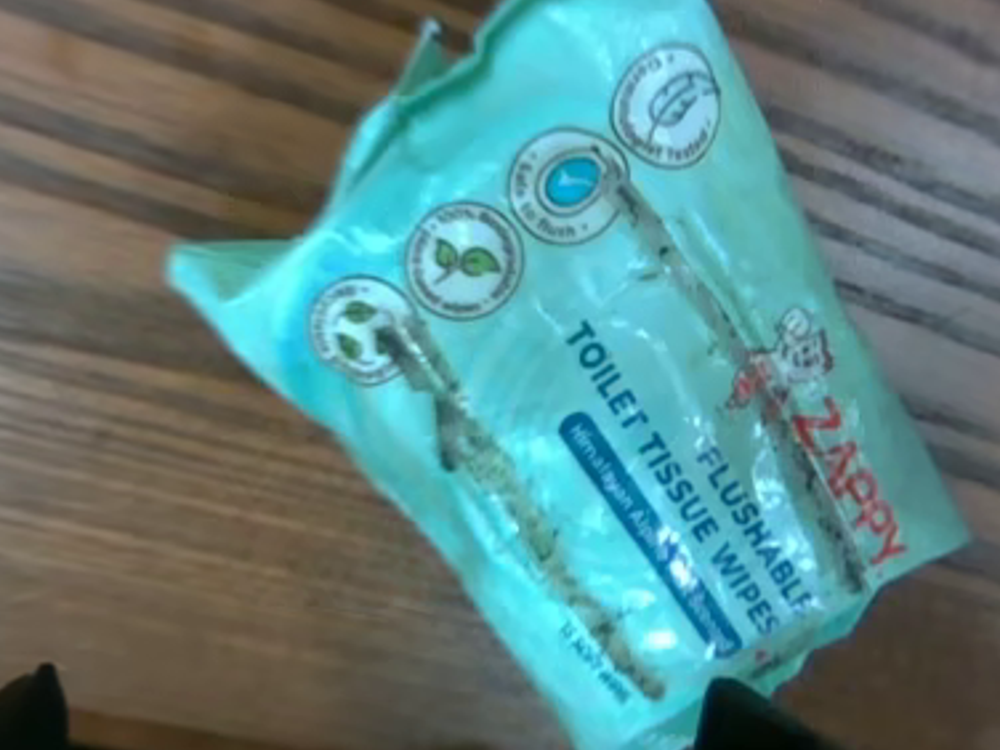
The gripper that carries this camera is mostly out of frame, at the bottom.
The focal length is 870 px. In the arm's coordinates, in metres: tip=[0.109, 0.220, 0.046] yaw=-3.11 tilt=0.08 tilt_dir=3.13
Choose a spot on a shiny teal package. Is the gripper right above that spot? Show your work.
Shiny teal package: pixel (543, 315)
Where the gripper would land: (352, 462)
Gap right in the image: about 0.023 m
Gap up in the image: about 0.035 m
Image right, in the arm's axes = (cos(yaw), sin(yaw)) = (cos(-3.11), sin(-3.11)) = (-1.000, -0.032)
Image up, in the arm's axes = (-sin(yaw), cos(yaw)) = (0.032, -1.000)
Move = gap right * image right + gap up * image up = 0.023 * (-1.000, -0.032) + 0.035 * (0.032, -1.000) = (-0.022, -0.036) m
New position = tip + move = (0.109, 0.220) + (-0.022, -0.036) = (0.087, 0.184) m
Length of the move = sqrt((-0.022)^2 + (-0.036)^2) = 0.042 m
Lined up (within 0.02 m)? 0.042 >= 0.02, so no
